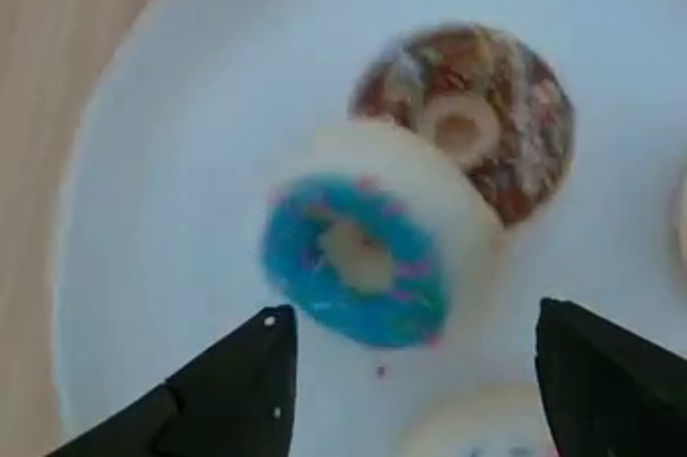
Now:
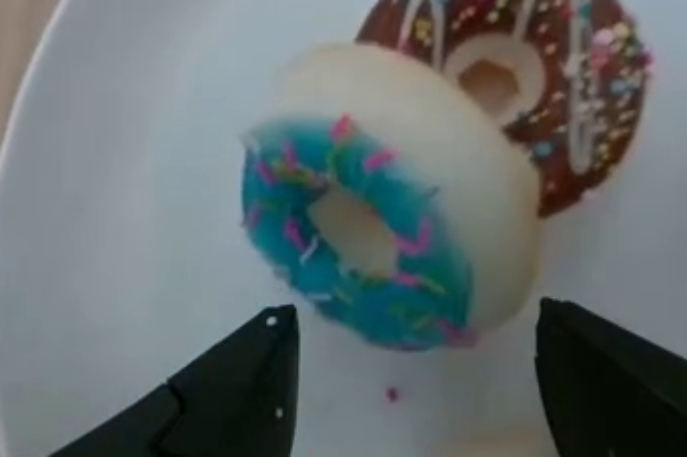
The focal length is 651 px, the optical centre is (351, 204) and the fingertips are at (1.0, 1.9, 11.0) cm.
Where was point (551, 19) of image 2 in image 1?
[500, 81]
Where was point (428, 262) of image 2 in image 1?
[419, 281]
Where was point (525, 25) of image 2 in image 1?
[481, 86]
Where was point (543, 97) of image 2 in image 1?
[498, 139]
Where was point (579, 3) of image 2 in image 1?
[521, 69]
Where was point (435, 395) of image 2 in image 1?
[416, 371]
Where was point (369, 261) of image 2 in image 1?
[364, 276]
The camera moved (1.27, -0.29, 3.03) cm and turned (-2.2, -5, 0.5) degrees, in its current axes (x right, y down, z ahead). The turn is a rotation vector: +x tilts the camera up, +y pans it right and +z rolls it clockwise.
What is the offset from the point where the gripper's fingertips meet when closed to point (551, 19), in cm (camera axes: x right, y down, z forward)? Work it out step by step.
Match in image 1: (500, 81)
Lens distortion: small
Without the rotation = (500, 81) rotated by (2.2, 5, -0.5) degrees = (561, 50)
Parallax in y = 50 - 19 = 31 px
Pixels from centre = 50 - 204 = -154 px
Depth = (focal length * move down - pixels from centre * move ahead) / parallax = (651 * (-0.29) - (-154) * 3.03) / 31 = (-188.79 - (-466.62)) / 31 = 277.83 / 31 = 9.0 cm
Right of the camera = (x - centre x) * depth / focal length = (551 - 351) * 9.0 / 651 = 2.8 cm
Down from the camera = (y - centre y) * depth / focal length = (19 - 204) * 9.0 / 651 = -2.6 cm
Offset = (right, down, depth) - fingertips = (2.8, -2.6, 9.0) - (1.0, 1.9, 11.0) = (1.8, -4.5, -2.0) cm
Between the fingers? no
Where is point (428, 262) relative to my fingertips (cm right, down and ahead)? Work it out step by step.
Match in image 1: (419, 281)
Lens distortion: small
Without the rotation = (419, 281) rotated by (2.2, 5, -0.5) degrees = (477, 256)
Parallax in x = 477 - 428 = 49 px
Pixels from centre = 477 - 351 = 126 px
Depth = (focal length * move right - pixels from centre * move ahead) / parallax = (651 * 1.27 - 126 * 3.03) / 49 = (826.77 - 381.78) / 49 = 444.99 / 49 = 9.1 cm
Right of the camera = (x - centre x) * depth / focal length = (428 - 351) * 9.1 / 651 = 1.1 cm
Down from the camera = (y - centre y) * depth / focal length = (262 - 204) * 9.1 / 651 = 0.8 cm
Offset = (right, down, depth) - fingertips = (1.1, 0.8, 9.1) - (1.0, 1.9, 11.0) = (0.1, -1.1, -1.9) cm
Between the fingers? maybe
